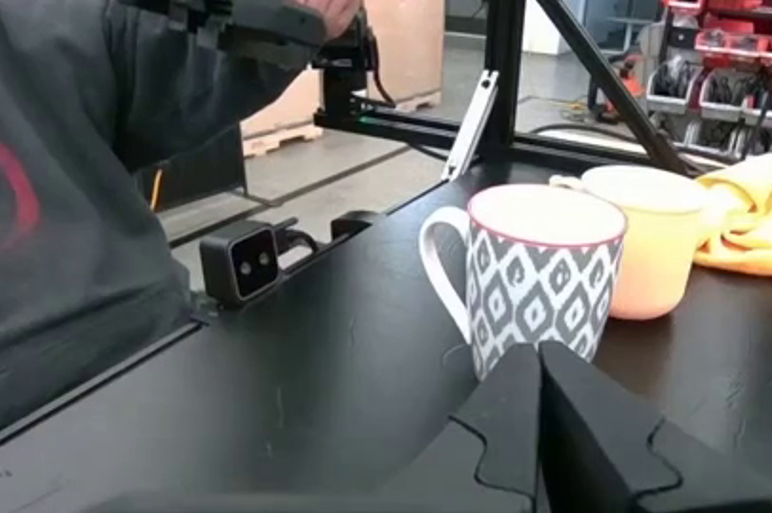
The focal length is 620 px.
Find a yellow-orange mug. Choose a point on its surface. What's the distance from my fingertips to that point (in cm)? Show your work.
Where the fingertips would meet: pixel (533, 367), depth ≈ 10.9 cm
Yellow-orange mug: pixel (658, 198), depth ≈ 40.8 cm
Ahead = object depth - fingertip depth = 40.8 - 10.9 = 29.9 cm
Right of the fingertips ≈ 11.2 cm
Down from the fingertips ≈ -6.1 cm
Total distance = sqrt(ahead^2 + right^2 + down^2) = sqrt(29.9^2 + 11.2^2 + (-6.1)^2) = 32.5 cm
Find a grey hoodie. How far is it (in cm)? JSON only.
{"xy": [38, 90], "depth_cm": 45.9}
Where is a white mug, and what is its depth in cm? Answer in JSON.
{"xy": [540, 232], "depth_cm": 30.2}
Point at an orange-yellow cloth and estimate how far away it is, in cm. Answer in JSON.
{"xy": [757, 240], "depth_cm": 53.5}
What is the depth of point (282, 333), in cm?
39.6
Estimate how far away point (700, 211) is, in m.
0.40
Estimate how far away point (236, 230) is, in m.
0.42
